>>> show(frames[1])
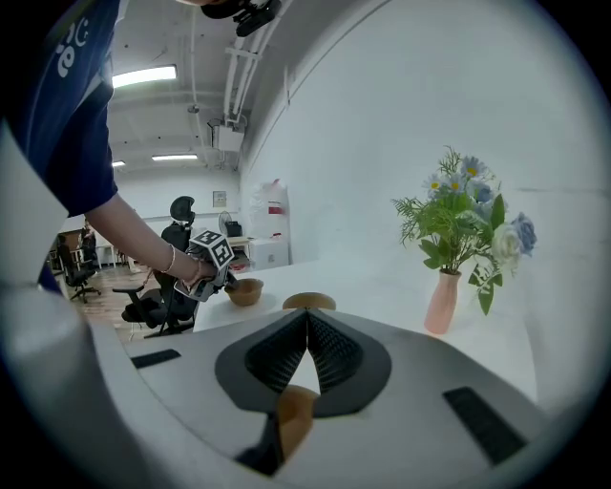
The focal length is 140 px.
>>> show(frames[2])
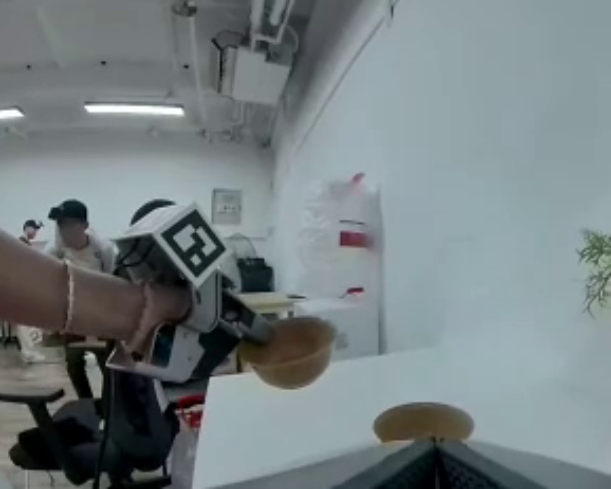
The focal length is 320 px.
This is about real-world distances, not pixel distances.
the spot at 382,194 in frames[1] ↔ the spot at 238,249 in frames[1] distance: 4.47 m
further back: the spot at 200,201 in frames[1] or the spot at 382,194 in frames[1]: The spot at 200,201 in frames[1]
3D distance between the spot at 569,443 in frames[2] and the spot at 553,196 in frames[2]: 0.44 m
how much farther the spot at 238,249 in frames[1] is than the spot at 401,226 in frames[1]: 3.77 m
